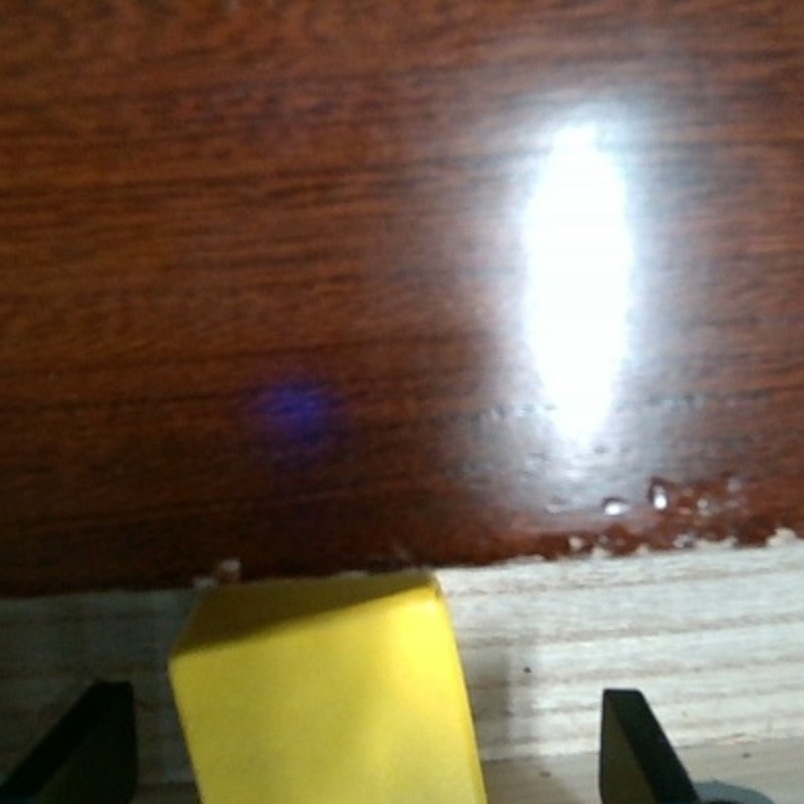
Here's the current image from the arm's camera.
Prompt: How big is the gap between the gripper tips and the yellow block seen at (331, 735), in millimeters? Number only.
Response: 25

